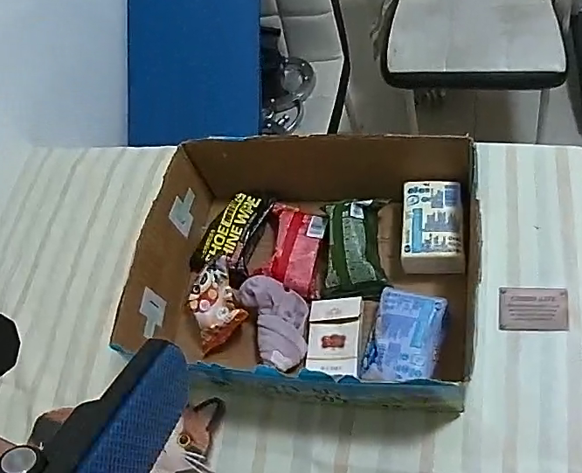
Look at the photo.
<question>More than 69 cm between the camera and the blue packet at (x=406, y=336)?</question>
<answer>no</answer>
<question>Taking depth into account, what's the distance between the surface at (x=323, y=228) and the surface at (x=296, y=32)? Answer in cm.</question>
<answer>73.7 cm</answer>
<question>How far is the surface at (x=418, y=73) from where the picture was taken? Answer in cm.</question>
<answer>112.3 cm</answer>
